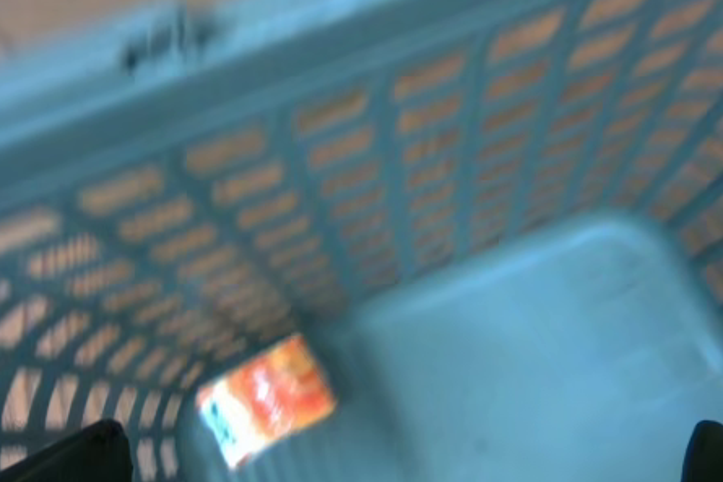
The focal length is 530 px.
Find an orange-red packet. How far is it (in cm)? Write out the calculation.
Position in the image: (267, 401)
Edge pixels: (212, 430), (320, 370)
Span in pixels = √((320 - 212)² + (430 - 370)²) = 124 px
Actual span ≈ 7.4 cm
Distance from the camera = focal length × actual span / span in pixels = 530 × 7.4 / 124 = 31.6 cm
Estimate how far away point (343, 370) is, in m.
0.36
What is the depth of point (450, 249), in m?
0.33
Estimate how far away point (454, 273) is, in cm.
36.3
